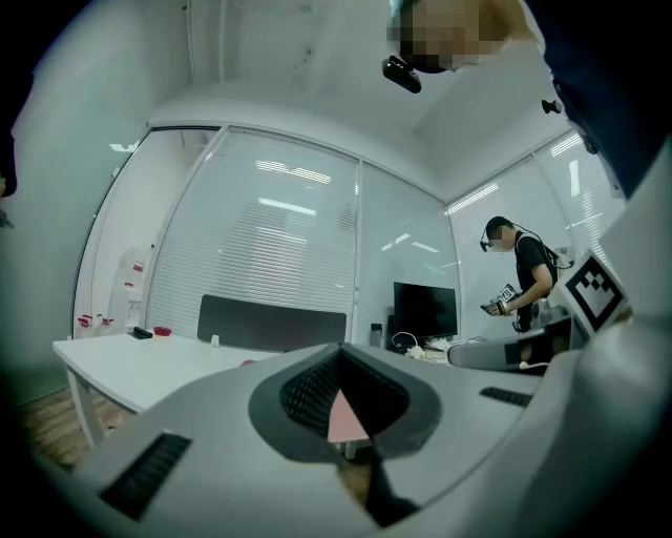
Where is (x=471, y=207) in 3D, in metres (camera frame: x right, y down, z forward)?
(1.566, -0.718, 1.462)

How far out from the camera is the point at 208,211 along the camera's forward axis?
0.801 meters

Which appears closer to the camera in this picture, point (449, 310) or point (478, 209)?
point (449, 310)

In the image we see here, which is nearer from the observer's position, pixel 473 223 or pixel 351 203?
pixel 351 203

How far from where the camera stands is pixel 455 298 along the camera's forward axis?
43.69 inches

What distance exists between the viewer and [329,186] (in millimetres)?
1172

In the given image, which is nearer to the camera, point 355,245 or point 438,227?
point 355,245

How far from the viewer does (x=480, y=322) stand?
119.3 cm

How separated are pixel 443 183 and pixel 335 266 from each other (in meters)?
2.140

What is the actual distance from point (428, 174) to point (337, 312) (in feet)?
7.246

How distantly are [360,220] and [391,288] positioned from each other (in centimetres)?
56.9

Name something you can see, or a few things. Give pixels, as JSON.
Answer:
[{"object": "mat", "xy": [344, 420]}]

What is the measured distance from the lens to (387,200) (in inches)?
54.08

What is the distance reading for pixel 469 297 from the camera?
1.357 m

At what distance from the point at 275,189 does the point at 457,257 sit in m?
1.949

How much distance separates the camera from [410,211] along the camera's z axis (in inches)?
57.12

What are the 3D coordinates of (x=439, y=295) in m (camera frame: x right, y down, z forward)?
(0.762, 0.206, 1.067)

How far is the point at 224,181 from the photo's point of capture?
87.8cm
